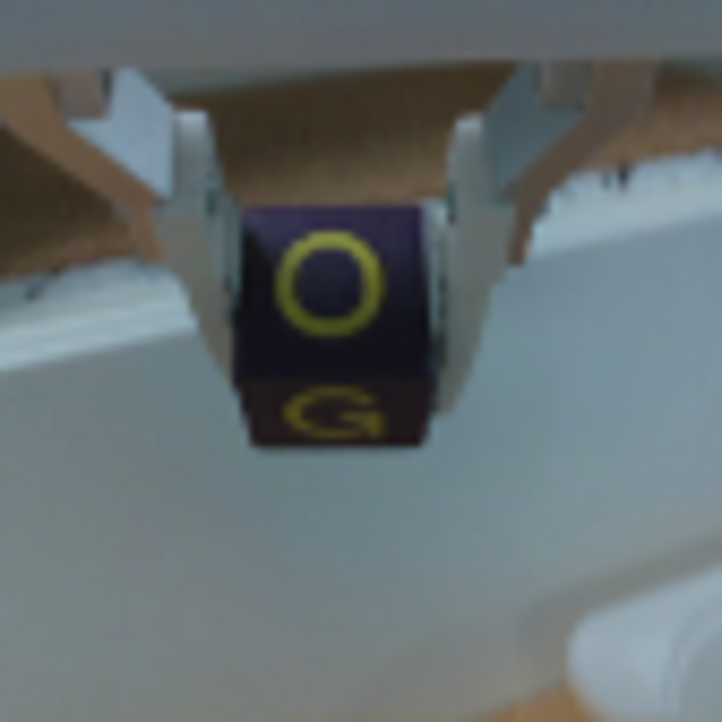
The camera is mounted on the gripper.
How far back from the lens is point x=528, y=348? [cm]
37.9 cm.

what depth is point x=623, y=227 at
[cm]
38.4 cm.

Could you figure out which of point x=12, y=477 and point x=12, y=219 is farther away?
Point x=12, y=219.

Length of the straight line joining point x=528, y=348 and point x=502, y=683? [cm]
18.0 cm.

